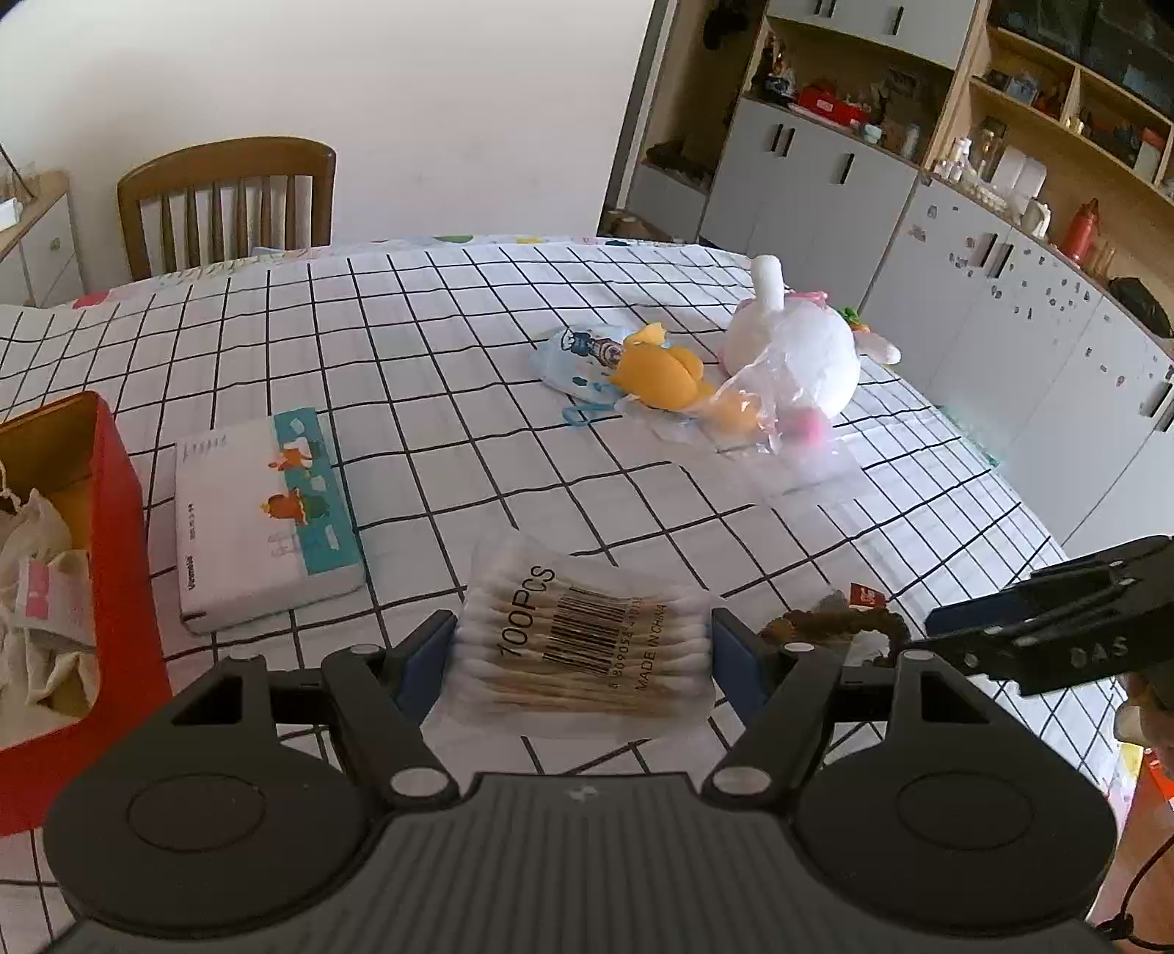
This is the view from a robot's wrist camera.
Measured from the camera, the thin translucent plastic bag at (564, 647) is 141 mm away.
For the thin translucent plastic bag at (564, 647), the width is 69 mm.
